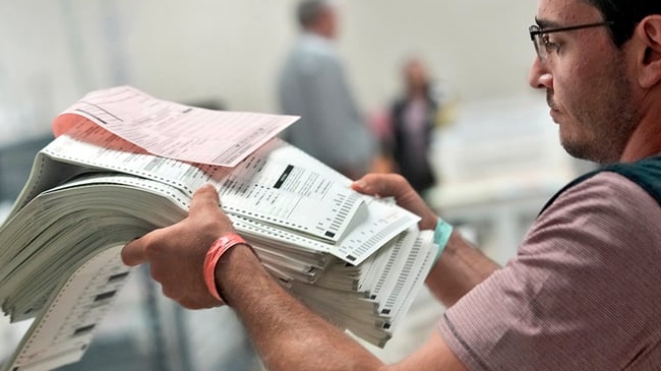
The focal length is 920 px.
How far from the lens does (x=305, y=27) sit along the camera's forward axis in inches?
167

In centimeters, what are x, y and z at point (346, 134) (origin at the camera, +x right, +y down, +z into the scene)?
(6, -20, 359)

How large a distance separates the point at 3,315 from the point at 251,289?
0.41 meters

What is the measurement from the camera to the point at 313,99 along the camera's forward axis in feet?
11.3

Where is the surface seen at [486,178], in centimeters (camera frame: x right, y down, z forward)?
(59, -3, 349)

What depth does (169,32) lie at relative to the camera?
539 centimetres

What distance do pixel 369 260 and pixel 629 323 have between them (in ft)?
0.89

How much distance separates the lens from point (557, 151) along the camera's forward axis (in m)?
2.75

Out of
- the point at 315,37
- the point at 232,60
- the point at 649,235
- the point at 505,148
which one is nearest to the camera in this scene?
the point at 649,235

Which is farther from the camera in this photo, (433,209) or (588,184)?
(433,209)

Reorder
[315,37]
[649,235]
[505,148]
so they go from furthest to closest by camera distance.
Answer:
[315,37]
[505,148]
[649,235]

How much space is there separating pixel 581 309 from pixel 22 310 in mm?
626

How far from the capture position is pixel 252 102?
4938 mm

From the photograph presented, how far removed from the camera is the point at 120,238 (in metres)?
0.98

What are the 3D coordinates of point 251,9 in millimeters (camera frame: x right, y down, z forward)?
(-489, -1092, 5705)

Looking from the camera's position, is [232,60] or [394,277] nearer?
[394,277]

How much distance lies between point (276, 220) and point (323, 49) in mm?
3045

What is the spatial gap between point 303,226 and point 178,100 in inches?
16.9

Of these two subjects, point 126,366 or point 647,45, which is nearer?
point 647,45

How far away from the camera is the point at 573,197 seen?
82cm

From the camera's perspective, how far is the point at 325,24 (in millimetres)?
4170

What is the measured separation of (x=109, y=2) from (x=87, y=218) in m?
3.53

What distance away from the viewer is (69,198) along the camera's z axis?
94cm
